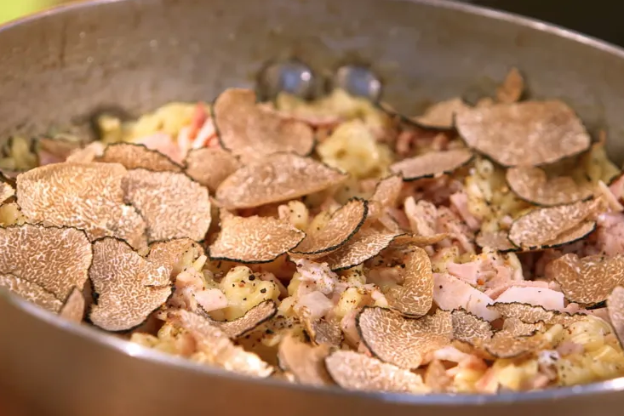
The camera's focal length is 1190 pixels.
(1) what is distance of the diced ham near (461, 296) to the camera
Solution: 31.5 cm.
(2) Estimate the distance from the camera to the truffle slice near (524, 133).
Solution: 39.1 cm.
(3) From the diced ham near (461, 296), how far is the thin sliced truffle near (614, 269)?
Solution: 4.6 cm.
(4) Which sits in front relative to the camera, pixel (220, 172) or the pink ham piece near (534, 297)?
Solution: The pink ham piece near (534, 297).
(5) Along the optical axis, what's the offset from the thin sliced truffle near (614, 269) to pixel (288, 21)?
Solution: 7.8 cm.
(6) How far does the pink ham piece near (534, 297) sit from the truffle slice near (524, 133)?
Solution: 8.8 cm.
